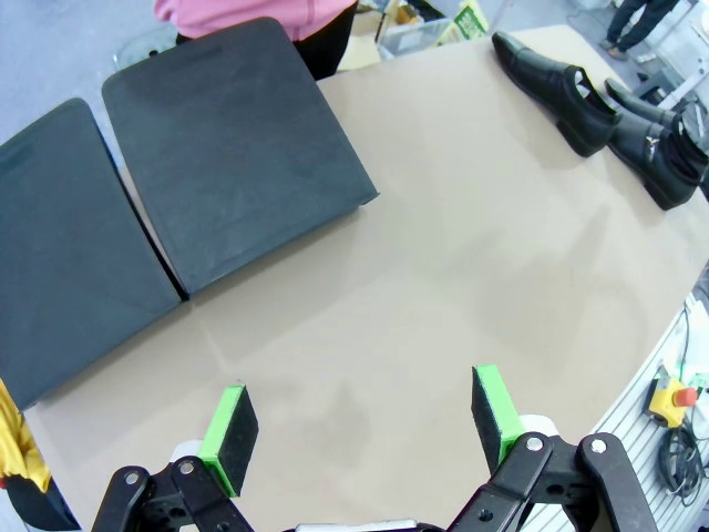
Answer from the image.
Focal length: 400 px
(1) what depth is the spot at (92, 128) at
Answer in inches. Roughly is fine.
Solution: 13 in
(2) camera to the spot at (44, 336) distance pls
Answer in inches. Roughly is fine.
Solution: 11 in
(3) If I drew a straight line from the spot at (101, 481) to the spot at (44, 336), how long would it be, in inches? Roughly is fine.
Solution: 6 in
(4) Am I right that the spot at (651, 387) is closer to the camera than the spot at (49, 347), or not? (yes/no)
Solution: no
